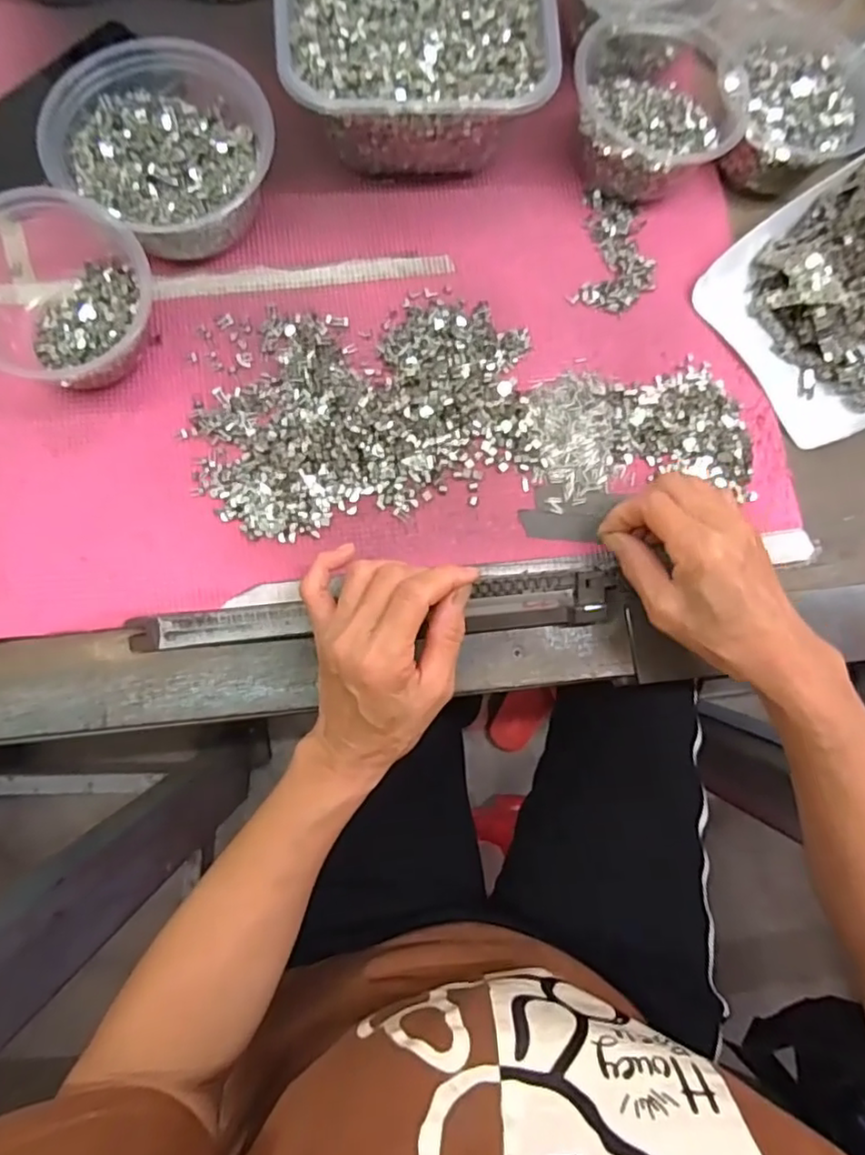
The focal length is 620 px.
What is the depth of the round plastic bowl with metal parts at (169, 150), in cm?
40.2
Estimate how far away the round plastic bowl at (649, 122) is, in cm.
43.0
